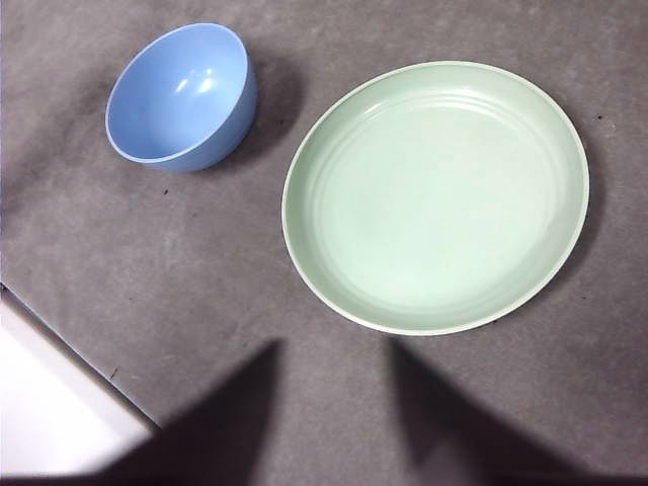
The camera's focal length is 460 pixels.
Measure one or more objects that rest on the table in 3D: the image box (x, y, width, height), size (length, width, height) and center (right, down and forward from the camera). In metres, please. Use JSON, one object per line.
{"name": "light green plate", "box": [282, 62, 306, 273], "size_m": [0.193, 0.192, 0.024], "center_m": [0.069, -0.035, 0.315]}

